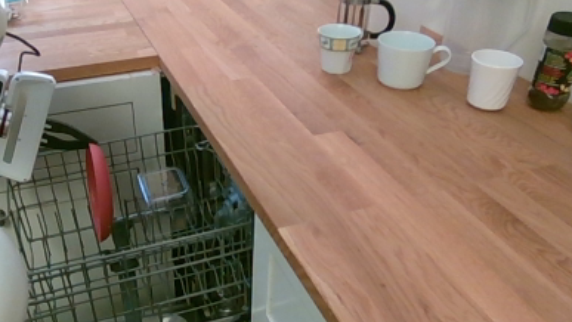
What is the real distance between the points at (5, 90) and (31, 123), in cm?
7.1
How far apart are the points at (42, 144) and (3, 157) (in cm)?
7.0
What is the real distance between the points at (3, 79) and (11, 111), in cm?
6.1
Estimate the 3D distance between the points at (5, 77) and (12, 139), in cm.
11.4
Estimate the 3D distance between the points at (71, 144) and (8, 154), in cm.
11.2
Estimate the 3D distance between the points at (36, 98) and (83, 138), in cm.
11.0
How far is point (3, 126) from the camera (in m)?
1.002
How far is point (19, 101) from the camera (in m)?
1.012
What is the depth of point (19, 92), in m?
1.007
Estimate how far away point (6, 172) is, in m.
1.040
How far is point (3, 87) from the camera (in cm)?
98.2
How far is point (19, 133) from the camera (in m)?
1.026
